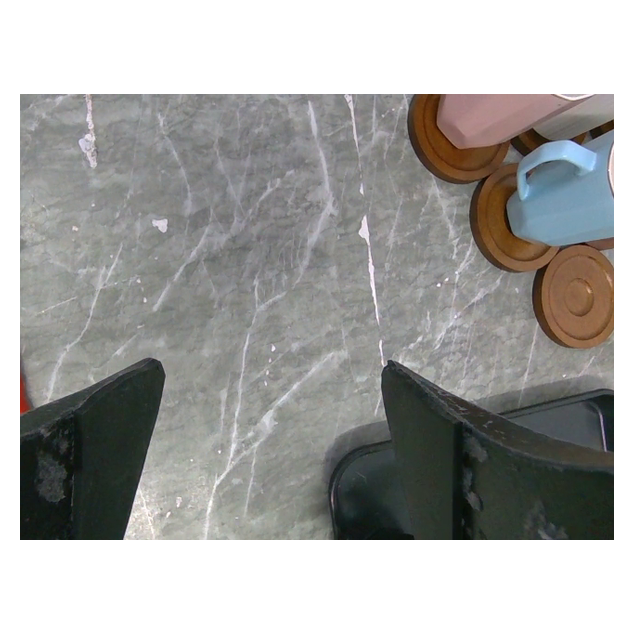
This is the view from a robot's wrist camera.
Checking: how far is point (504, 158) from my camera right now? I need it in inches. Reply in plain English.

Somewhere near 16.2 inches.

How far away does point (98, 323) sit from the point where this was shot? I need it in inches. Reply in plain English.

It's about 11.6 inches away.

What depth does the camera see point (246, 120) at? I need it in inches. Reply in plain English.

Roughly 13.3 inches.

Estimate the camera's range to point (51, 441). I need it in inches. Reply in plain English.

Roughly 2.9 inches.

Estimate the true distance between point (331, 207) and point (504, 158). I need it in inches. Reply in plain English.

It's about 7.5 inches.

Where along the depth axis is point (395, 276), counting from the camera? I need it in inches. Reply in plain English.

Looks like 15.0 inches.

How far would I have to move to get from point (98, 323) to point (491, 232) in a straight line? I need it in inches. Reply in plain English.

Estimated: 14.4 inches.

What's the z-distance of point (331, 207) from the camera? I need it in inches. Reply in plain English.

Looks like 14.3 inches.

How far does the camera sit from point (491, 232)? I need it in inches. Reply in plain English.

About 16.0 inches from the camera.

